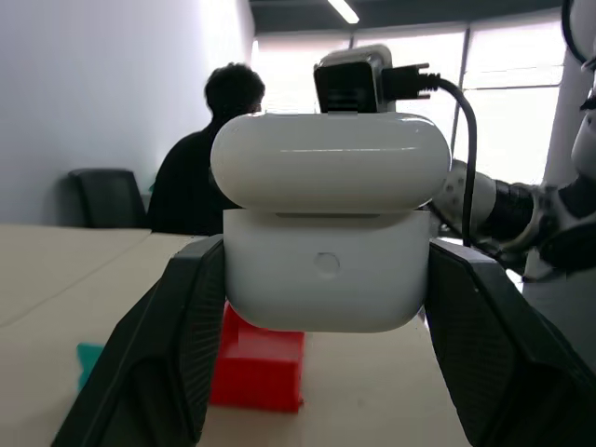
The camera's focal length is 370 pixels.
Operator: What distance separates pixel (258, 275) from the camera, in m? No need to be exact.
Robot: 0.09 meters.
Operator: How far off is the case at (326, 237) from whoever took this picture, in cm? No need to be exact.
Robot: 9 centimeters.
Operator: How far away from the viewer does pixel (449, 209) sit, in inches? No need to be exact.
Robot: 12 inches.
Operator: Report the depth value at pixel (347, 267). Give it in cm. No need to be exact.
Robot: 9 centimeters.
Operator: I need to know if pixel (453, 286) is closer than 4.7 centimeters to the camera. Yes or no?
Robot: No.
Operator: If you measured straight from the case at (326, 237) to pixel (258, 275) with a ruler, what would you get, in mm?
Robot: 19 millimeters.
